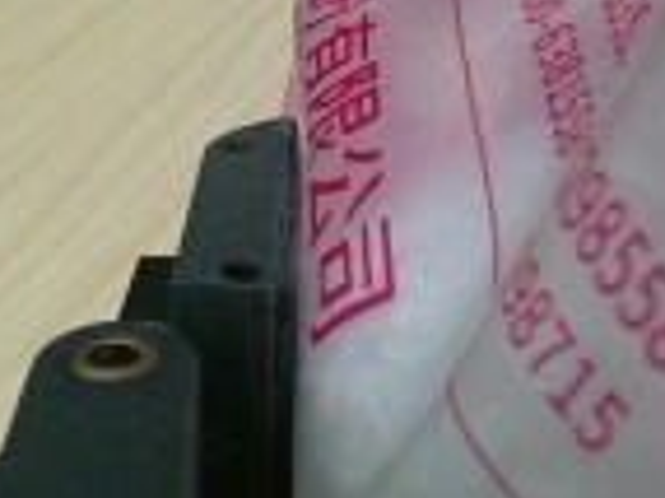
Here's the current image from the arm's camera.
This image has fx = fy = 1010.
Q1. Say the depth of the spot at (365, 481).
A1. 7.9 cm

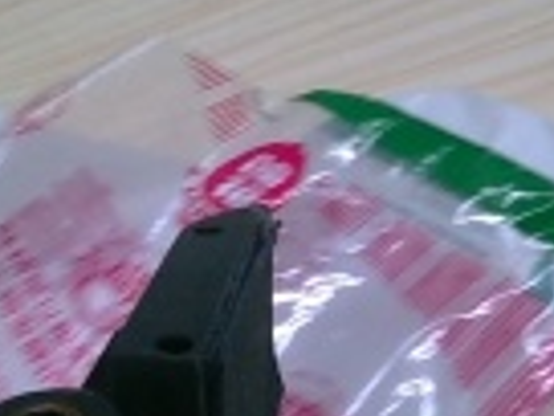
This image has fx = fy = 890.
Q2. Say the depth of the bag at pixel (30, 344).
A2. 15.7 cm

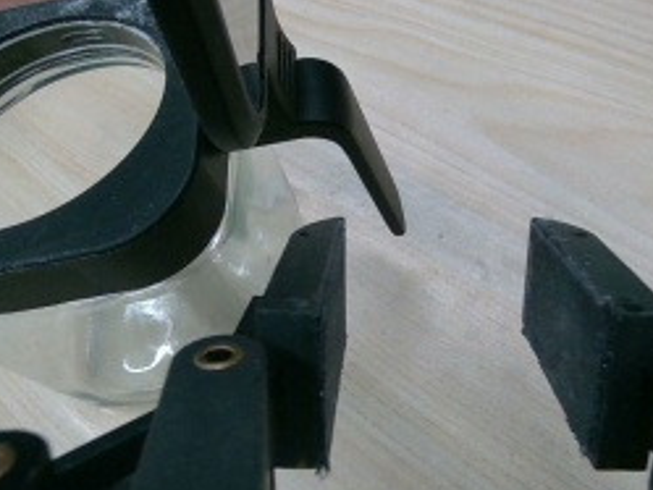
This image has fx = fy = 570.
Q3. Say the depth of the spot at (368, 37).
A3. 23.0 cm

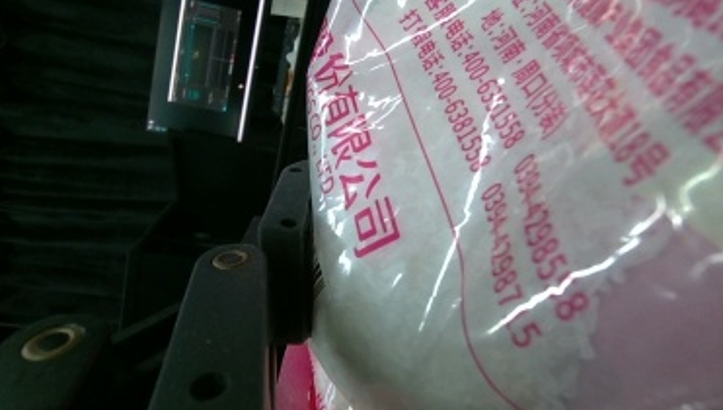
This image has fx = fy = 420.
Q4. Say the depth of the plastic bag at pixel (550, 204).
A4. 6.4 cm

